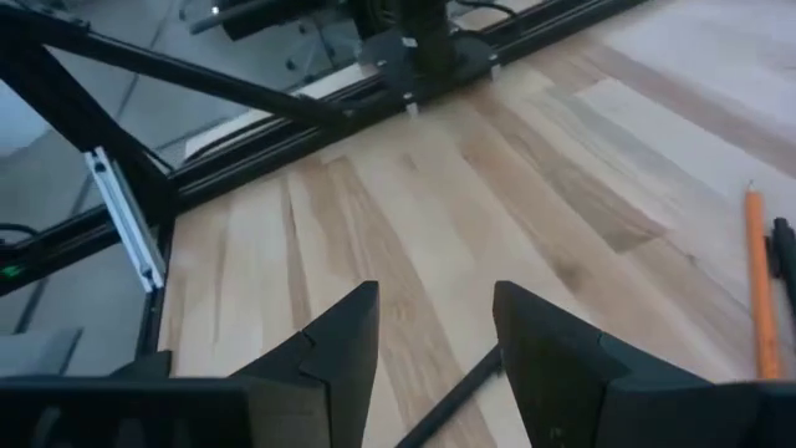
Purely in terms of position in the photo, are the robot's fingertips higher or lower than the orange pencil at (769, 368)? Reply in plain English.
In the photo, the robot's fingertips appear higher than the orange pencil at (769, 368).
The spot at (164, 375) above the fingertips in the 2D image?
No.
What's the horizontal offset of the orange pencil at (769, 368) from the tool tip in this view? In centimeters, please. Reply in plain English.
From here, 17.9 cm to the right.
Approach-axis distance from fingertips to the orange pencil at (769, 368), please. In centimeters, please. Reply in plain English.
7.3 cm more.
